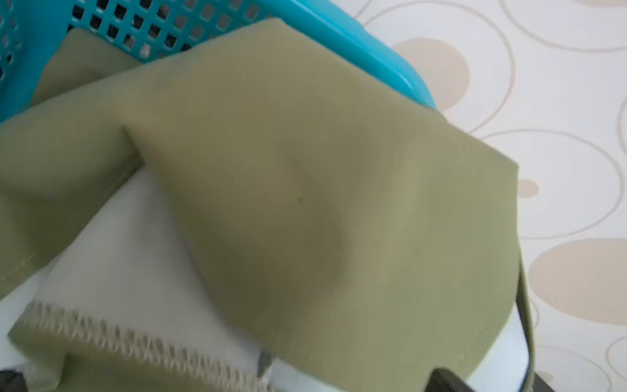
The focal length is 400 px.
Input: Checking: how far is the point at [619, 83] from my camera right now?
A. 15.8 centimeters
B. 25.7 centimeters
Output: B
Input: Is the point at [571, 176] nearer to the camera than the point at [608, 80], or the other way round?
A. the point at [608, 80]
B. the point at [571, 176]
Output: A
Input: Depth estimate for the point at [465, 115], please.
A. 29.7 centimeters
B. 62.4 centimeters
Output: A
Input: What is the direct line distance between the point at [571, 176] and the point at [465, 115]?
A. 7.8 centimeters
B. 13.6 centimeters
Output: A
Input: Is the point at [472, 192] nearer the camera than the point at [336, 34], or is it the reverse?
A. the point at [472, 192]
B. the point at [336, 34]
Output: A
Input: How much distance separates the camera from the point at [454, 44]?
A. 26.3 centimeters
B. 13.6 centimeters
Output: A
